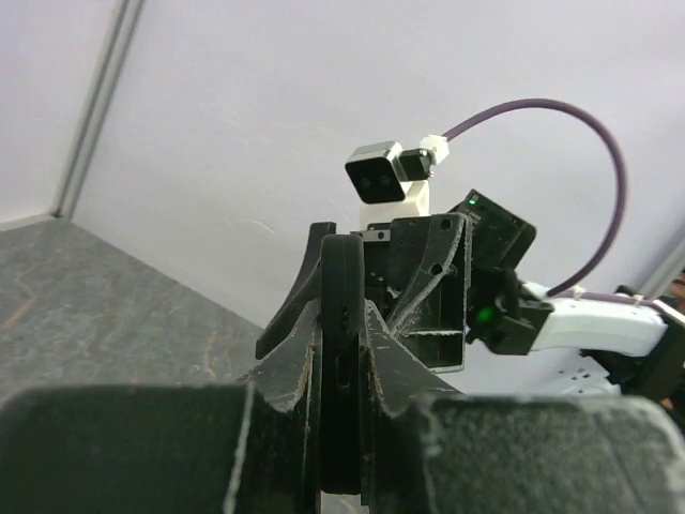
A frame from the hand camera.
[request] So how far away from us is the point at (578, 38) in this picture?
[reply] 0.647m
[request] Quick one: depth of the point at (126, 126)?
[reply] 0.765m
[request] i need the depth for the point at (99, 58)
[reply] 0.713m
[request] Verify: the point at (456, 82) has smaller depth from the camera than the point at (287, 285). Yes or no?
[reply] yes
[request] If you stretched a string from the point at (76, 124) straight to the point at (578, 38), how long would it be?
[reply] 0.861m
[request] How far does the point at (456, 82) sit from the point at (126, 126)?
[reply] 0.592m
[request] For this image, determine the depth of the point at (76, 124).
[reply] 0.747m
